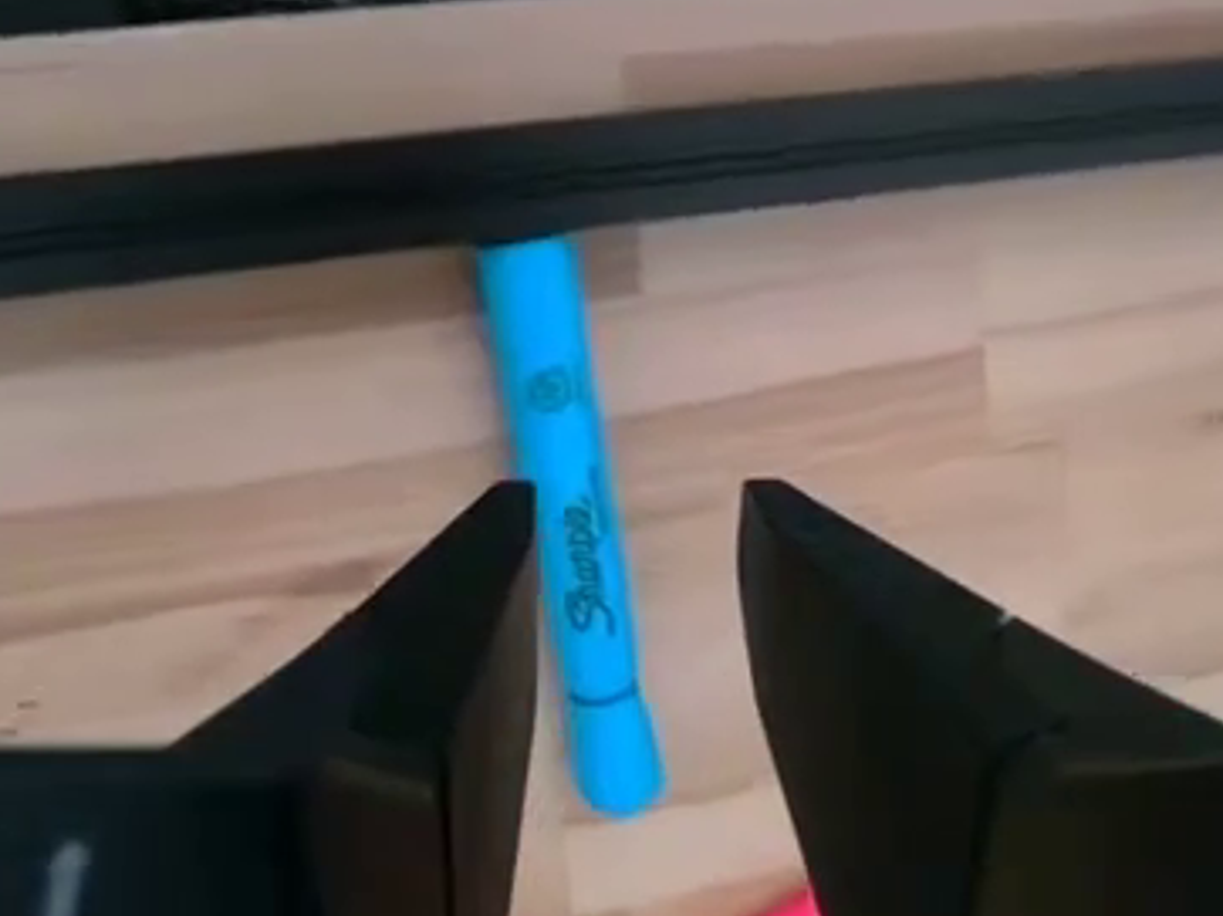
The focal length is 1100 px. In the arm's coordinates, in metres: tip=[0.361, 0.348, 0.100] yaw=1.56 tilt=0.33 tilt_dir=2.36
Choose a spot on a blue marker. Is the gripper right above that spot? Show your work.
Blue marker: pixel (525, 272)
Where the gripper would land: (474, 386)
Error right in the image: about 0.007 m
Error up in the image: about 0.023 m
Image right, in the arm's axes = (cos(yaw), sin(yaw)) = (cos(1.56), sin(1.56)) = (0.011, 1.000)
Image up, in the arm's axes = (-sin(yaw), cos(yaw)) = (-1.000, 0.011)
Move = error right * image right + error up * image up = 0.007 * (0.011, 1.000) + 0.023 * (-1.000, 0.011) = (-0.023, 0.007) m
New position = tip + move = (0.361, 0.348) + (-0.023, 0.007) = (0.338, 0.355) m
Length of the move = sqrt((-0.023)^2 + 0.007^2) = 0.024 m
Lined up (within 0.02 m)? 0.024 >= 0.02, so no
